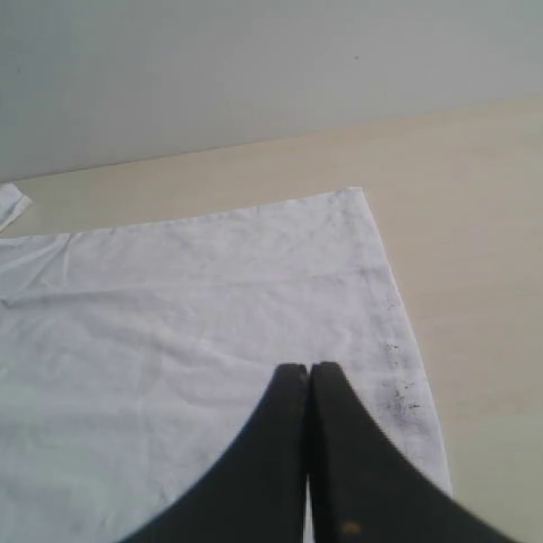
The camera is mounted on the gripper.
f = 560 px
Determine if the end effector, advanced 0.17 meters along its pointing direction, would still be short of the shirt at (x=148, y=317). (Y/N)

Y.

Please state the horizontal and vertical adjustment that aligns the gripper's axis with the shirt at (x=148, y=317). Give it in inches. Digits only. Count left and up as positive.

[4.6, -4.8]

